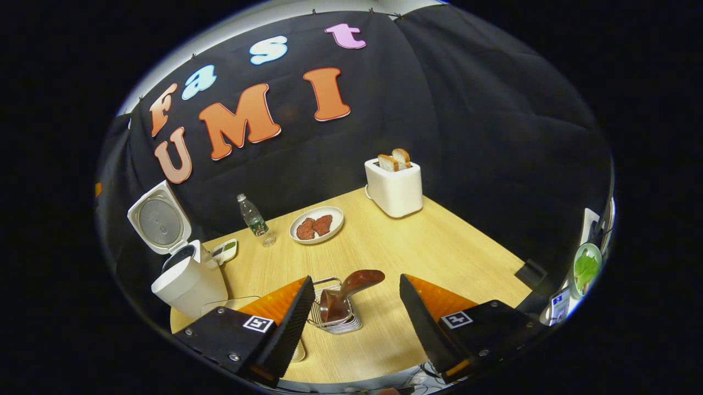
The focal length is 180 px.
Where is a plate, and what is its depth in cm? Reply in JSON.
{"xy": [316, 213], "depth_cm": 65.6}
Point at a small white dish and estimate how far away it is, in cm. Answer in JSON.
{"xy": [223, 254], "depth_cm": 53.4}
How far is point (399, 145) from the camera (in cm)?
82.5
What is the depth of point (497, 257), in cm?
26.5
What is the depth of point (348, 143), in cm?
76.9
